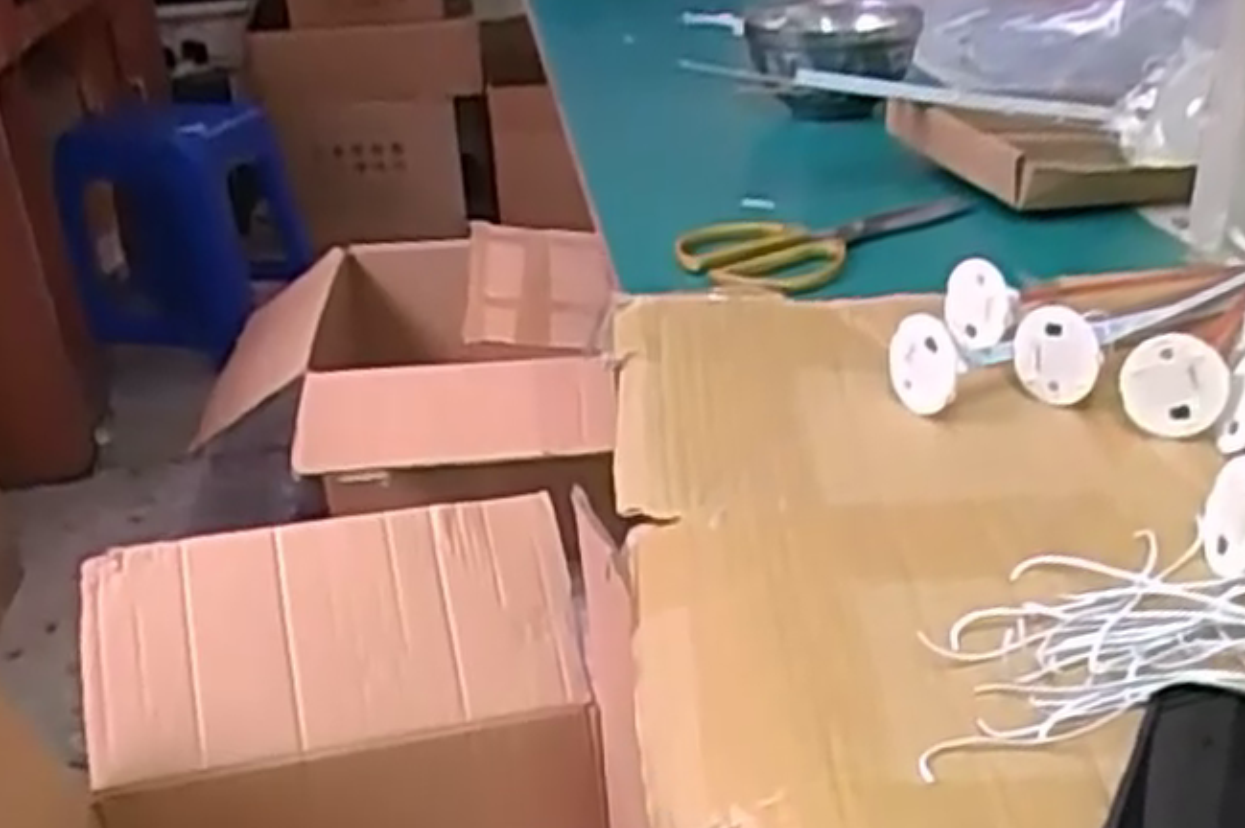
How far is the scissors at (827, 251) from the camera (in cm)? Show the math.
Edge pixels: (674, 246), (965, 214)
Physical size across the line of sight ≈ 16.0 cm
Size in pixels = sqrt((965 - 674)^2 + (246 - 214)^2) = 293 px
Focal length ≈ 1370 px
Distance from the camera = focal length * physical size / size in pixels = 1370 * 16.0 / 293 = 74.8 cm
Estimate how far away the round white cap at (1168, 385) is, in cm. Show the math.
Edge pixels: (1118, 384), (1231, 384)
Physical size across the line of sight ≈ 4.3 cm
Size in pixels = 1231 - 1118 = 113 px
Distance from the camera = focal length * physical size / size in pixels = 1370 * 4.3 / 113 = 52.1 cm
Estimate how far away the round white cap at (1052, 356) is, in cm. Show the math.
Edge pixels: (1057, 304), (1057, 407)
Physical size across the line of sight ≈ 4.2 cm
Size in pixels = 407 - 304 = 103 px
Distance from the camera = focal length * physical size / size in pixels = 1370 * 4.2 / 103 = 55.9 cm
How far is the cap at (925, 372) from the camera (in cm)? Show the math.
Edge pixels: (926, 313), (927, 418)
Physical size across the line of sight ≈ 4.2 cm
Size in pixels = sqrt((927 - 926)^2 + (418 - 313)^2) = 105 px
Distance from the camera = focal length * physical size / size in pixels = 1370 * 4.2 / 105 = 54.8 cm
